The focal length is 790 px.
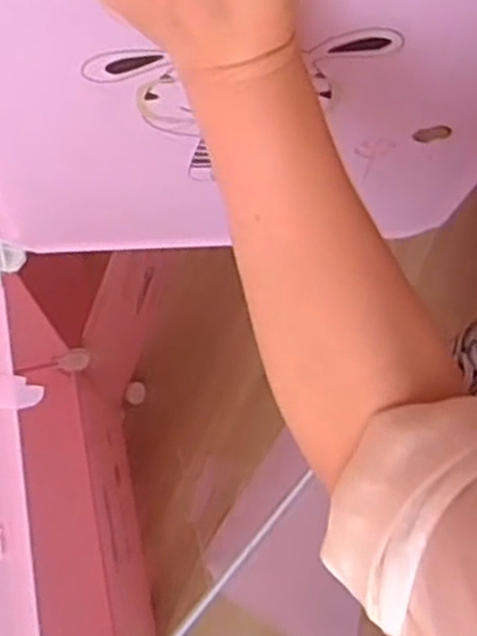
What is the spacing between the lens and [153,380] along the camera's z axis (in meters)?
1.320

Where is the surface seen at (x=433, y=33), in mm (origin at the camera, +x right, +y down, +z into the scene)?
(97, -142, 377)

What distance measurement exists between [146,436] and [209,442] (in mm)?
104

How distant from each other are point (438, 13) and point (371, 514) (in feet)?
0.769

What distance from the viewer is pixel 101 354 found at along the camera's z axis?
1277 mm

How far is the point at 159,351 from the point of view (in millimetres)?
1320

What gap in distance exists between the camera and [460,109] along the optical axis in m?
0.457

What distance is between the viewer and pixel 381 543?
0.278 meters

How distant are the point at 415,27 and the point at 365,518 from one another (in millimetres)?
234

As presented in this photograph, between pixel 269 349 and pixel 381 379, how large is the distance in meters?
0.047

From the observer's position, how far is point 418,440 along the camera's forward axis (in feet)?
0.921

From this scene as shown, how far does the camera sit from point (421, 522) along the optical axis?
26.5 cm

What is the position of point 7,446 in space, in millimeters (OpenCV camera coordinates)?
(-164, 90, 580)

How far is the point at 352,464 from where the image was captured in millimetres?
290

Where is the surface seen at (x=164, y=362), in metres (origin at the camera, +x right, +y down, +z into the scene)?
(-0.121, 0.070, 1.322)

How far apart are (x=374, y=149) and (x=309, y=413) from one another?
0.780 feet

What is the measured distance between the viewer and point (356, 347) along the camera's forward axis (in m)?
0.303
